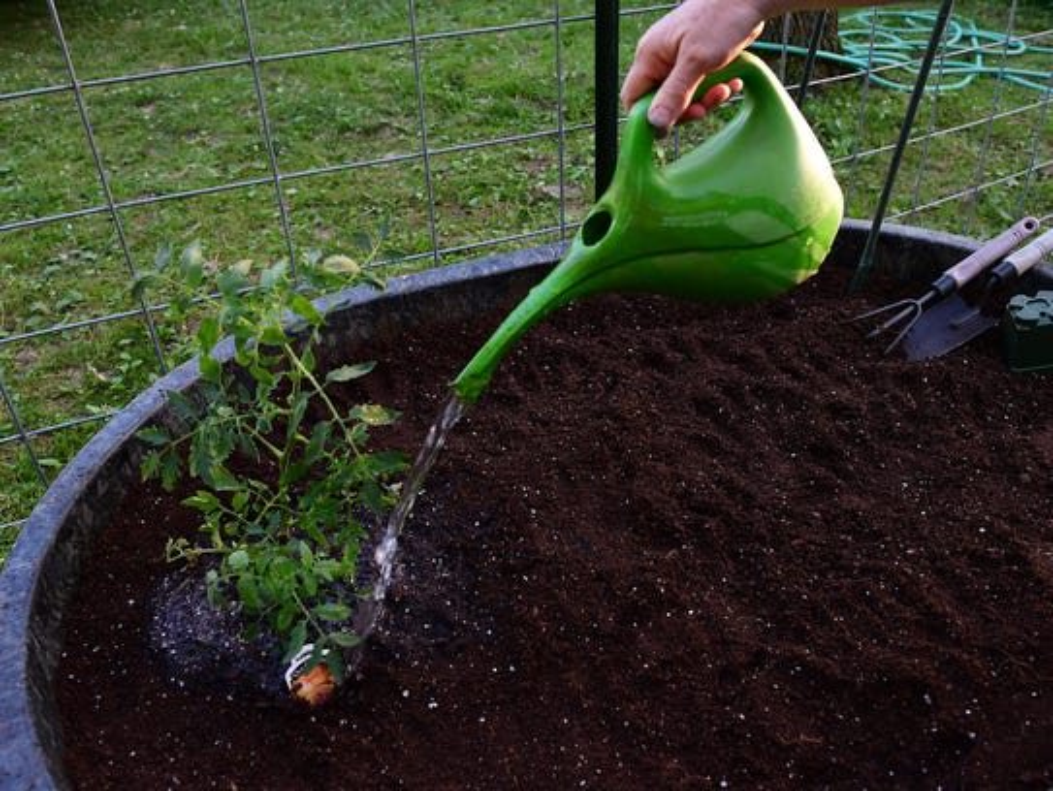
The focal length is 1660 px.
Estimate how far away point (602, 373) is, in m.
1.766
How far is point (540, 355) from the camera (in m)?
1.798
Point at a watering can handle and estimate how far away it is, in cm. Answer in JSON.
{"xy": [733, 70], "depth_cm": 145.8}
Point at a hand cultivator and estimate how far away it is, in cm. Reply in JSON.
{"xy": [947, 289], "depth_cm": 178.7}
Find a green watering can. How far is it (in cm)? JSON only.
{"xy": [697, 216], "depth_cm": 142.0}
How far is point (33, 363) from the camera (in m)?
2.309
